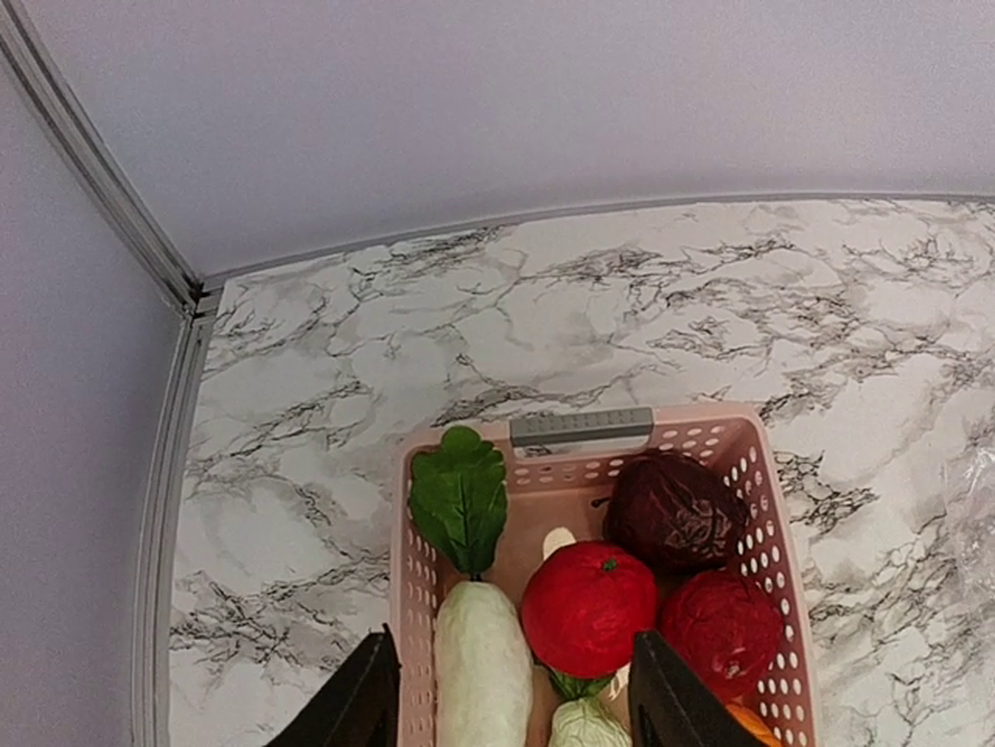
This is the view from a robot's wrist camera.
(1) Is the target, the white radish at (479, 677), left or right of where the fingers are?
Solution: Left
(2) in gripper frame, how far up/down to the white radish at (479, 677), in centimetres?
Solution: Down: 15.8 cm
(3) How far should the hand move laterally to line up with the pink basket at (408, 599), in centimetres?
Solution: Left: 5.3 cm
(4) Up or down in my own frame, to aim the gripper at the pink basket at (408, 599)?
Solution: Down
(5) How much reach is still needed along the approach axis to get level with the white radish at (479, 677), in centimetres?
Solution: 9.9 cm
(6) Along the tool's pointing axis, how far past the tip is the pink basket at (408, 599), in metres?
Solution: 0.123 m
